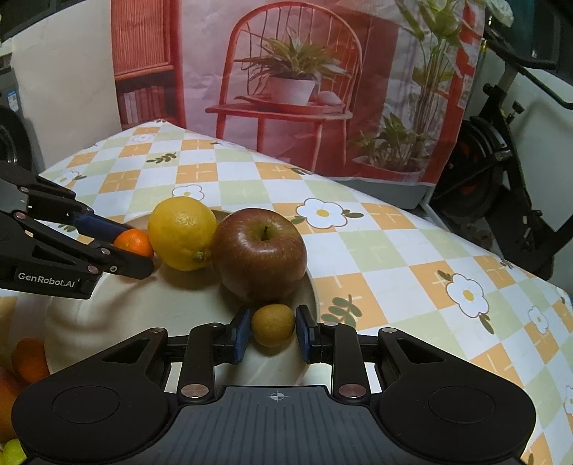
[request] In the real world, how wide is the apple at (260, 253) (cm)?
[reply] 6.2 cm or so.
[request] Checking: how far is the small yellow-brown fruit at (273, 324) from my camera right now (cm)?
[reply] Depth: 14.2 cm.
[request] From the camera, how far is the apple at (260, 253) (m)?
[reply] 0.154 m from the camera.
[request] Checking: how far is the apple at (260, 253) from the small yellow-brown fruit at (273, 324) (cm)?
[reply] 4.1 cm
